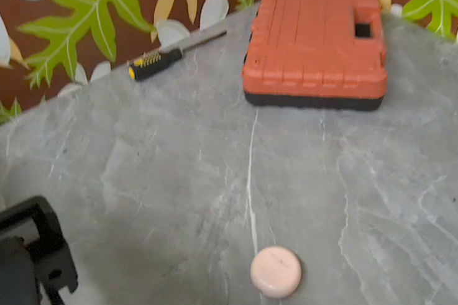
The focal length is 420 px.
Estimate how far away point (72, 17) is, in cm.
67.1
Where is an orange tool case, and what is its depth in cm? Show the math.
Pixel: (317, 46)
Endpoints: (249, 44), (385, 46)
Size in pixels = √((385 − 249)² + (46 − 44)²) = 136 px
Real size ≈ 18.5 cm
Depth = focal length × real size ÷ size in pixels = 420 × 18.5 ÷ 136 = 57.1 cm
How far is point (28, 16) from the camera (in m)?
0.632
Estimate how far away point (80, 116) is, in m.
0.624
